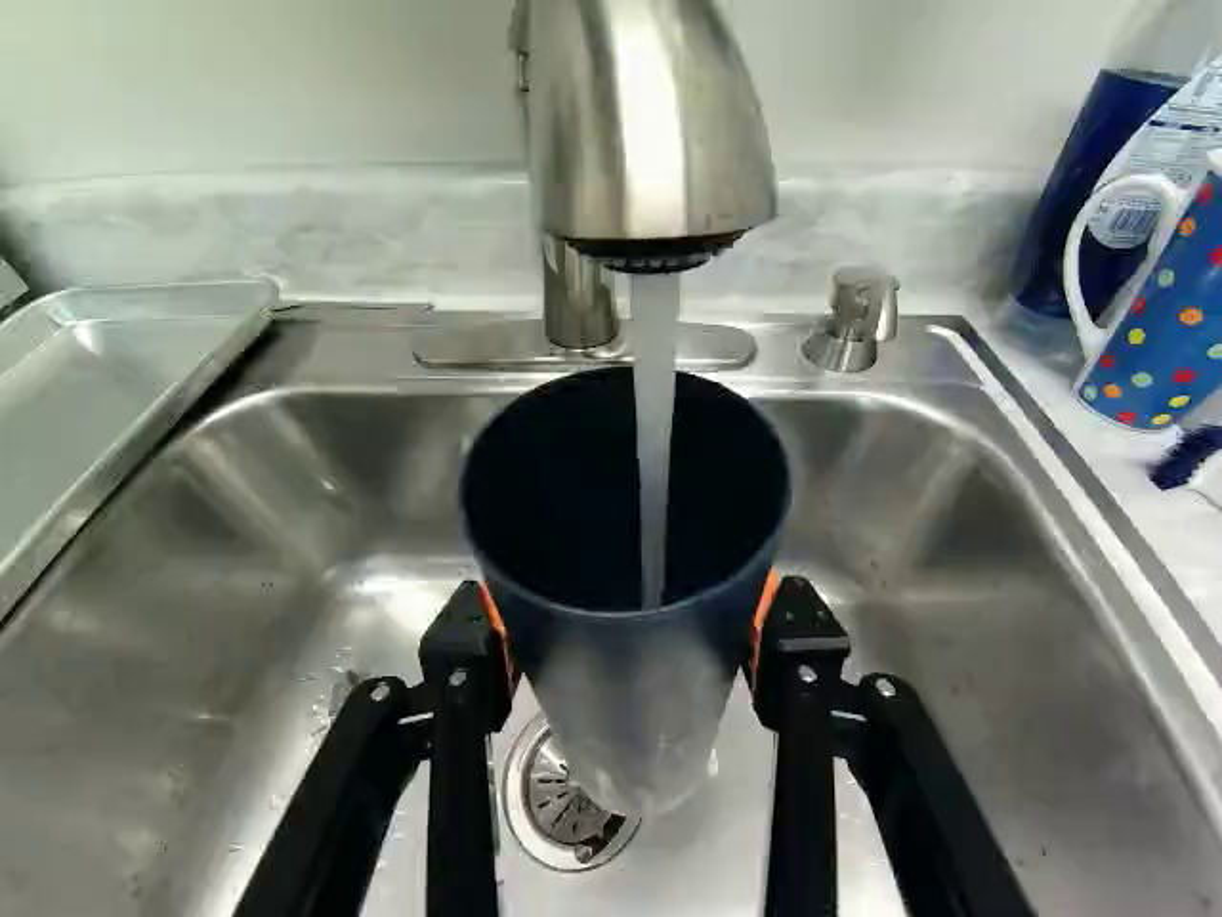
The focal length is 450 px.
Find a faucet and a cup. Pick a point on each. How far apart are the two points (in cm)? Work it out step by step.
Faucet: at (646, 138), depth ≈ 8.3 cm
Cup: at (531, 488), depth ≈ 14.4 cm
Offset across the image ≈ 7.4 cm
Depth offset = 14.4 - 8.3 = 6.1 cm
Distance = sqrt(offset across the image^2 + depth offset^2) = sqrt(7.4^2 + 6.1^2) = 9.6 cm
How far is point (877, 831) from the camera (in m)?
0.310
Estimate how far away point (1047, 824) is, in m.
0.220
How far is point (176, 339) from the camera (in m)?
0.352
